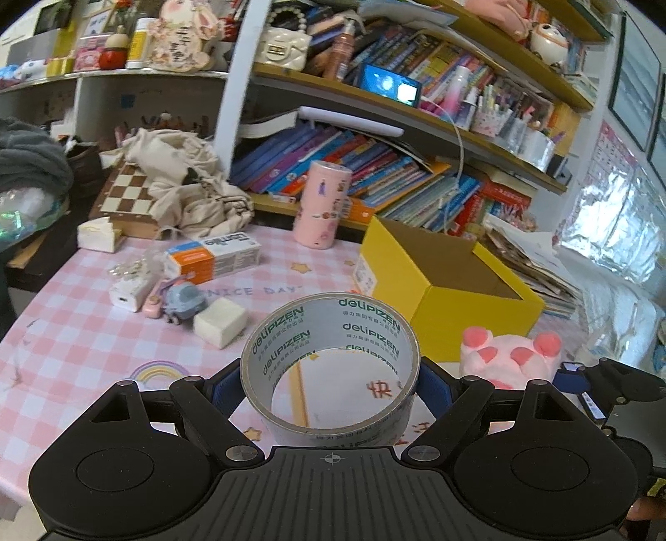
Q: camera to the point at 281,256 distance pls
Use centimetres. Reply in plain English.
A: Relative to the camera, the point at 281,256 sits at a depth of 55.3 cm.
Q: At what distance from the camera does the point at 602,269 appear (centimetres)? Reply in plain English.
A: The camera is separated from the point at 602,269 by 133.9 cm.
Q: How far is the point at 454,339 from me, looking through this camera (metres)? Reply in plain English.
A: The z-distance from the camera to the point at 454,339 is 0.394 m.
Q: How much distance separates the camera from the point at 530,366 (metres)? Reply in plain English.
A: The point at 530,366 appears at a camera distance of 0.172 m.
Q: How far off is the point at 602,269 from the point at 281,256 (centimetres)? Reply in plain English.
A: The 3D distance between the point at 281,256 and the point at 602,269 comes to 186.4 cm.
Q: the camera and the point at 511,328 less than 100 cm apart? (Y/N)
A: Y
